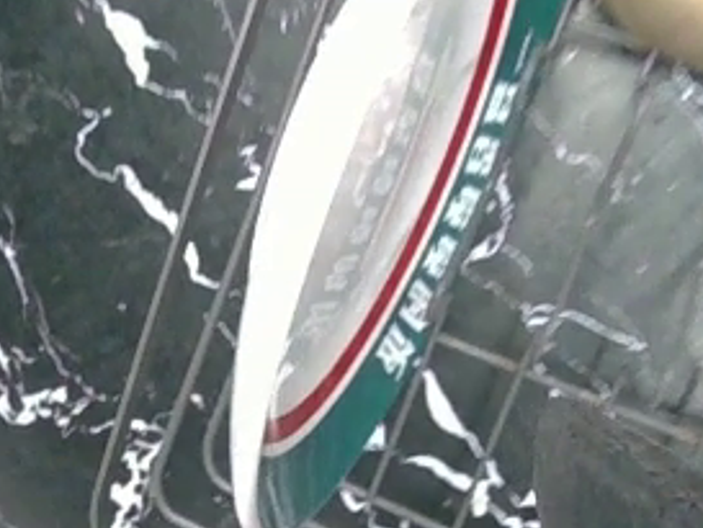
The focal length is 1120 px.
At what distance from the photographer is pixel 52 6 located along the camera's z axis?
409 mm

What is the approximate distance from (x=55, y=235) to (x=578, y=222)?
19.2 centimetres

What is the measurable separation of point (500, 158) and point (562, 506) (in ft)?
0.817

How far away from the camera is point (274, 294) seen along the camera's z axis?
19.5 centimetres

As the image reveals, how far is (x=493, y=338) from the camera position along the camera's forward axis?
39.1cm

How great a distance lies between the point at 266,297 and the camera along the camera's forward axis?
0.198 m

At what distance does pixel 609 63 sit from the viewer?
376 mm

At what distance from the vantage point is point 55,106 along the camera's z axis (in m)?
0.412

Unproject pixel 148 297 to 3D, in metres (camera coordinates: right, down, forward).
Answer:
(-0.077, 0.013, 0.413)

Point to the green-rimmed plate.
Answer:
[387,168]

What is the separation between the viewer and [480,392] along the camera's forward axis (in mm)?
394

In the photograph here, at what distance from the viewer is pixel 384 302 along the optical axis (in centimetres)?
35.2

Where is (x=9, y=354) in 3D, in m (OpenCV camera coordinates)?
(-0.135, 0.035, 0.426)

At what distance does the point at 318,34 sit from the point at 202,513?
18.2 centimetres
